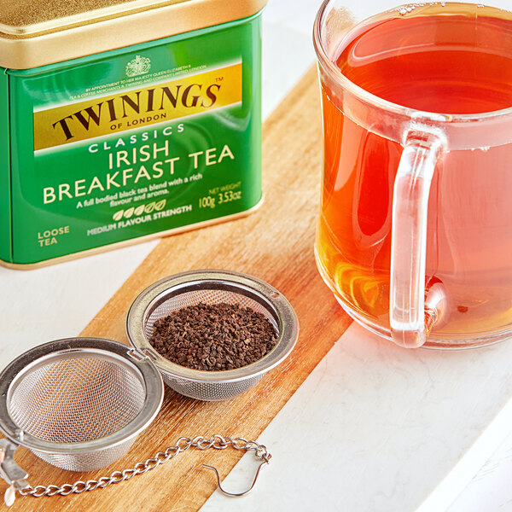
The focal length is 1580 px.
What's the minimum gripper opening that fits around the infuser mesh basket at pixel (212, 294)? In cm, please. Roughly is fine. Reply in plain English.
Measured across, the infuser mesh basket at pixel (212, 294) comes to 5 cm.

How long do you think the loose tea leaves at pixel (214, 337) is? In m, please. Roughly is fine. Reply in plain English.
The object referred to as the loose tea leaves at pixel (214, 337) is roughly 0.04 m long.

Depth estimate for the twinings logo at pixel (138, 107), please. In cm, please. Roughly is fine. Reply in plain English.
Measured from the camera, the twinings logo at pixel (138, 107) is 50 cm away.

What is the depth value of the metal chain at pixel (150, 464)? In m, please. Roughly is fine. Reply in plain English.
The distance between the lens and the metal chain at pixel (150, 464) is 0.47 m.

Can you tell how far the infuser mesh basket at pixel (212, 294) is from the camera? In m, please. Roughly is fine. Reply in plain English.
From where the picture was taken, the infuser mesh basket at pixel (212, 294) is about 0.51 m away.

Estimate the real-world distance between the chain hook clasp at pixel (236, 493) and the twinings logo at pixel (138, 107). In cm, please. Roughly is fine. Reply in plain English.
The segment joining the chain hook clasp at pixel (236, 493) and the twinings logo at pixel (138, 107) has a length of 13 cm.

